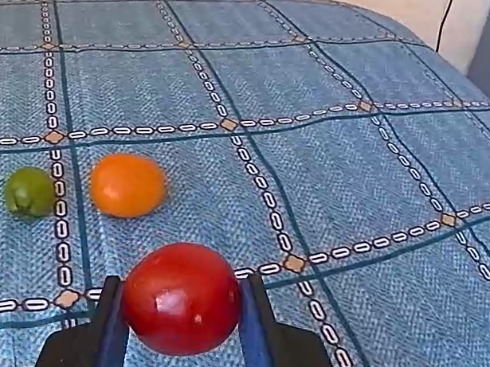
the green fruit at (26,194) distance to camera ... 25.3 cm
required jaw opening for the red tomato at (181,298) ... 2.8 cm
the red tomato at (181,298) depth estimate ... 10.9 cm
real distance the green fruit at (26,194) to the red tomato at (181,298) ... 16.7 cm
